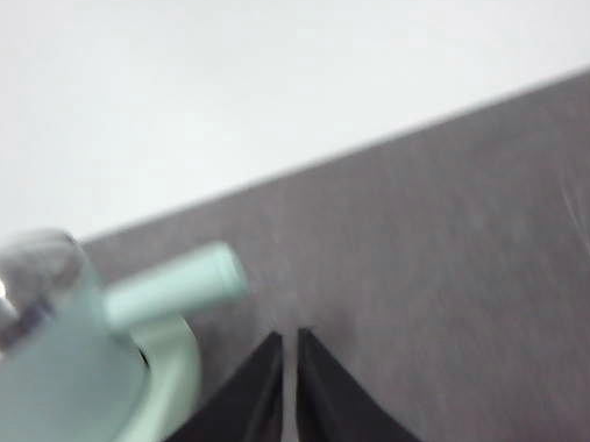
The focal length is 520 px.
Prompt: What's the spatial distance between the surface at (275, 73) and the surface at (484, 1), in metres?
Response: approximately 0.279 m

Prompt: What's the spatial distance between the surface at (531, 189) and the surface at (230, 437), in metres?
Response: approximately 0.470 m

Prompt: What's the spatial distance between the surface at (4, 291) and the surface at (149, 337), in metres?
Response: approximately 0.108 m

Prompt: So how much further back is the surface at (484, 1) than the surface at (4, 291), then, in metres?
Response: approximately 0.377 m

